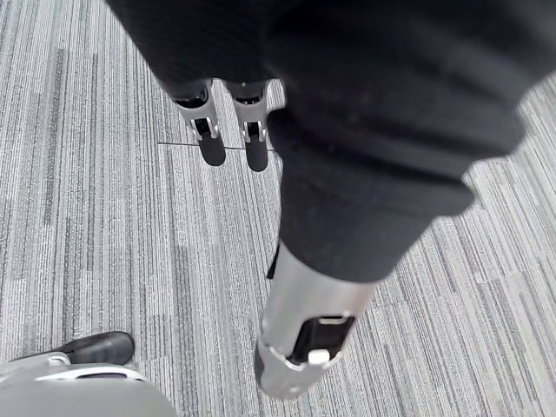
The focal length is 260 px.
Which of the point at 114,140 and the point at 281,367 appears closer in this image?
the point at 281,367

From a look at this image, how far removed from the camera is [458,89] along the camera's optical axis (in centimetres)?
4.1

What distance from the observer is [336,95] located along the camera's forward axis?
0.148 ft

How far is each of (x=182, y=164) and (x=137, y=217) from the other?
0.538ft

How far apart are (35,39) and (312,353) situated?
0.928m

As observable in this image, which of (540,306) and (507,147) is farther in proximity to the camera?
(540,306)

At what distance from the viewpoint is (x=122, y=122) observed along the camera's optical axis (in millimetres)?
629

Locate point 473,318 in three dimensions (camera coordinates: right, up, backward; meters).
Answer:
(0.596, -0.326, -0.832)

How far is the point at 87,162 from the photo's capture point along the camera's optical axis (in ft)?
1.883

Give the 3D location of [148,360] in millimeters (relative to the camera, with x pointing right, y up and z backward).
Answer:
(-262, -276, -502)

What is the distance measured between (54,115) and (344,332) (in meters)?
0.772

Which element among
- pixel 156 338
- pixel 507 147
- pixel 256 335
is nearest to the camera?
pixel 507 147

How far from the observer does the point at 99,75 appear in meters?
0.646

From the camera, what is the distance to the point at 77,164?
567 millimetres

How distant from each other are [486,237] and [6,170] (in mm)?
1430

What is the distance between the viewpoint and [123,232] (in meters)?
0.556

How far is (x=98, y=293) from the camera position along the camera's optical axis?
509mm

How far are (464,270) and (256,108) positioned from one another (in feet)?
3.321

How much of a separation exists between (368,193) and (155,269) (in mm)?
594

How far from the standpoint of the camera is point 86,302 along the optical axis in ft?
1.636

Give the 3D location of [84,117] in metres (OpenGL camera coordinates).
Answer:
(-0.459, 0.223, -0.602)

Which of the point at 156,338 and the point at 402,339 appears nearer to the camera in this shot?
the point at 156,338

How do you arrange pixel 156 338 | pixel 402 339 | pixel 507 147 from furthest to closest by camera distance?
pixel 402 339 > pixel 156 338 > pixel 507 147
